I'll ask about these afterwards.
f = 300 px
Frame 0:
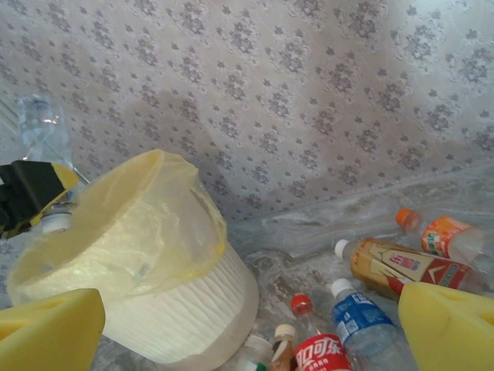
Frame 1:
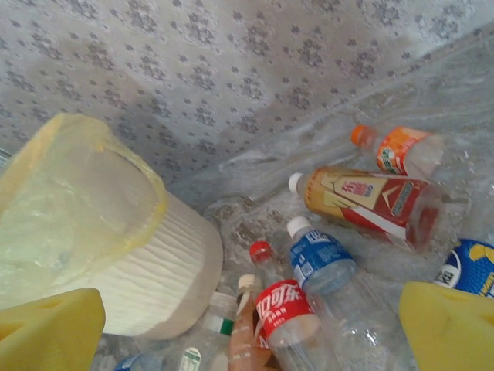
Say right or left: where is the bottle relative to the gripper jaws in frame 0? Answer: Right
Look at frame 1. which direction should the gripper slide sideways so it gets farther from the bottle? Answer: Left
